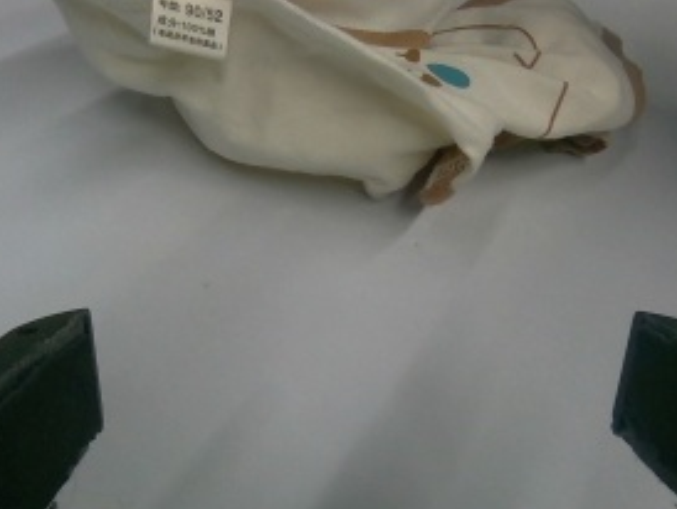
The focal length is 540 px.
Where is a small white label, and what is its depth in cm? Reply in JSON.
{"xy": [186, 40], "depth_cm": 15.3}
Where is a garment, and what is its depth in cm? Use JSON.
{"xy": [364, 90], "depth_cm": 16.4}
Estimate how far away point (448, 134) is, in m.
0.166
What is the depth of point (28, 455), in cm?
6.7
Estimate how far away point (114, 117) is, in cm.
19.3
